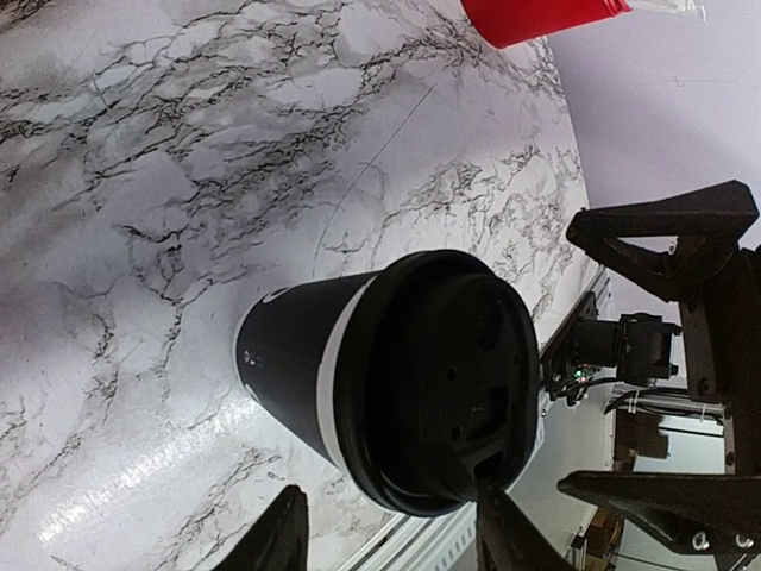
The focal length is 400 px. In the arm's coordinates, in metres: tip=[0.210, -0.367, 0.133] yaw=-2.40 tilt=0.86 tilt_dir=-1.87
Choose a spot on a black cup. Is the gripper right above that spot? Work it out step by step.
Black cup: at (400, 369)
Spot straight below the gripper: (374, 493)
Error right in the image ~ 0.008 m
Error up in the image ~ 0.034 m
Image right, in the arm's axes = (cos(yaw), sin(yaw)) = (cos(-2.40), sin(-2.40)) = (-0.737, -0.675)
Image up, in the arm's axes = (-sin(yaw), cos(yaw)) = (0.675, -0.737)
Move = error right * image right + error up * image up = 0.008 * (-0.737, -0.675) + 0.034 * (0.675, -0.737) = (0.017, -0.030) m
New position = tip + move = (0.210, -0.367) + (0.017, -0.030) = (0.227, -0.397) m
Length of the move = sqrt(0.017**2 + (-0.030)**2) = 0.034 m
Lined up (within 0.02 m)? 0.034 >= 0.02, so no
